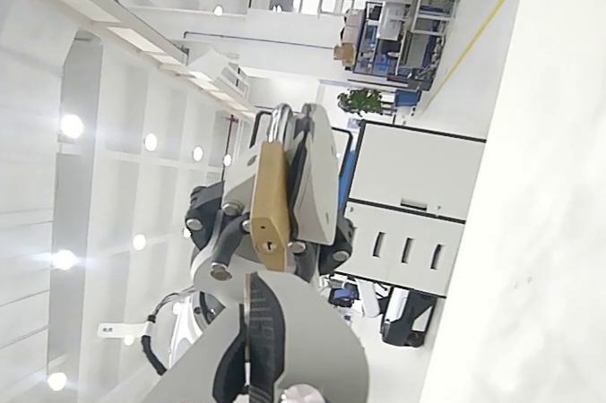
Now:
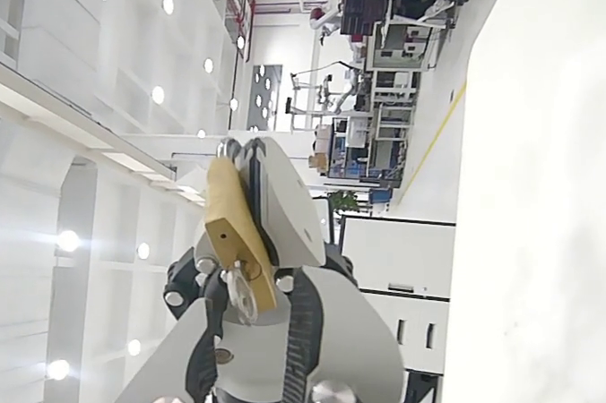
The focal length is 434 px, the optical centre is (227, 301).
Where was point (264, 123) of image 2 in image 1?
[289, 2]
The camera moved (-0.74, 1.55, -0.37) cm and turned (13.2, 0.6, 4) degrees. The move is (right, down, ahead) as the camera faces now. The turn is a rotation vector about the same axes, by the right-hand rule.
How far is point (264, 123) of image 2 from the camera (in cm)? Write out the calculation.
Match in image 1: (289, 2)
Lens distortion: too large to triangulate
Estimated depth ≈ 577.0 cm
